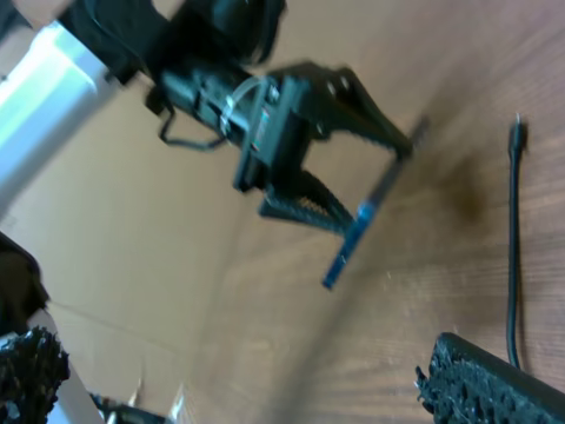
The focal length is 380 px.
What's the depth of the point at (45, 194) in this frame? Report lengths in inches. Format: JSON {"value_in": 35.1}
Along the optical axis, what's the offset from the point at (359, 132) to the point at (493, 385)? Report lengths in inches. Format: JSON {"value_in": -6.9}
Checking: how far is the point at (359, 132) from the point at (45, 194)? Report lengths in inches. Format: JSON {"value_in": 35.6}
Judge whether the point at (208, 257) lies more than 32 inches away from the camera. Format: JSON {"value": true}
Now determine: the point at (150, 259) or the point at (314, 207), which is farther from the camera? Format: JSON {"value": "point at (150, 259)"}
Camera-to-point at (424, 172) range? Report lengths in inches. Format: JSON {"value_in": 14.6}
